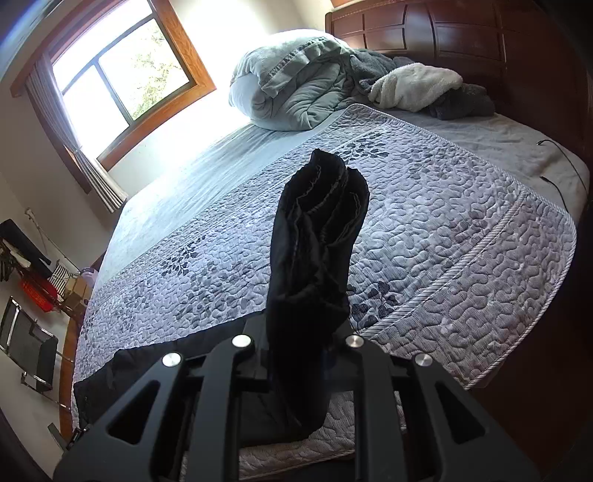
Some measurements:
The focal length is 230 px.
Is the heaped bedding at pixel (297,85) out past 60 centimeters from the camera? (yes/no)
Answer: Yes.
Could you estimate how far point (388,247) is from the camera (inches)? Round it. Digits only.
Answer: 14
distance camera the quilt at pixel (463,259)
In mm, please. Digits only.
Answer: 293
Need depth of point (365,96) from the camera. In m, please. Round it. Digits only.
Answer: 0.78
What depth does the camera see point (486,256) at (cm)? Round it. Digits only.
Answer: 27
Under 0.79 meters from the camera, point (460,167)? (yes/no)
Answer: Yes.
